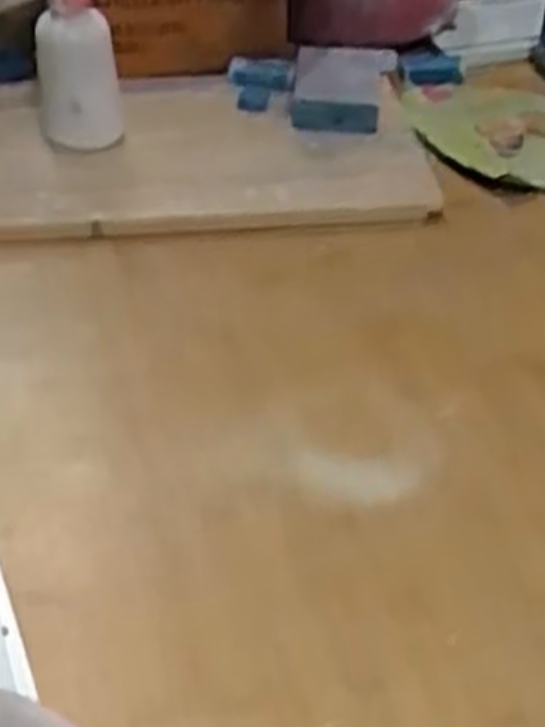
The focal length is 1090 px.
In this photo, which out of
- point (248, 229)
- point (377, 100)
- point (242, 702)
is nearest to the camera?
point (242, 702)

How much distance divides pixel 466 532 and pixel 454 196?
1.156 ft

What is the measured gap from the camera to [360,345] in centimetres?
73.2

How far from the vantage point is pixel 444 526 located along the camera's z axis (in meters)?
0.615

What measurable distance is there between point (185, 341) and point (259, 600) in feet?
0.724

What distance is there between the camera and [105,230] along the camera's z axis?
84.6 centimetres

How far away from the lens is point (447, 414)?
68.8 cm

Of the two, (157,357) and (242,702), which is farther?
(157,357)

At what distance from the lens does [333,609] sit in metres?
0.560

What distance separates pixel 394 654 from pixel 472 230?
403 mm

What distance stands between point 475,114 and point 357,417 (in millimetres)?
405

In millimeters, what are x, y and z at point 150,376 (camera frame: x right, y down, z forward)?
(-77, 10, 704)

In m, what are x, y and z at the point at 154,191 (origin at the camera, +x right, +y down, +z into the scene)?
(-0.090, -0.129, 0.883)

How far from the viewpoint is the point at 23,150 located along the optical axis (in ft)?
2.999

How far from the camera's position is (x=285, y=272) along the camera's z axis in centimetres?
79.4

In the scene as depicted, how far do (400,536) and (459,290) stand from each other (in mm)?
238

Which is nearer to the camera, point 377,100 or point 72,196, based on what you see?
point 72,196

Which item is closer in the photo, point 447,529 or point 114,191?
point 447,529

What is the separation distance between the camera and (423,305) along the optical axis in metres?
0.764

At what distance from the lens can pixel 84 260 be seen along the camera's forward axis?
815 mm

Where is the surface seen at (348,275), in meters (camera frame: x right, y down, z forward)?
(0.054, -0.060, 0.789)

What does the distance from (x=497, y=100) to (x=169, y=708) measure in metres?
0.673

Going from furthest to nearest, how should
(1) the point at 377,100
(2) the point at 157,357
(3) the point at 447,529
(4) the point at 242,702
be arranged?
(1) the point at 377,100, (2) the point at 157,357, (3) the point at 447,529, (4) the point at 242,702
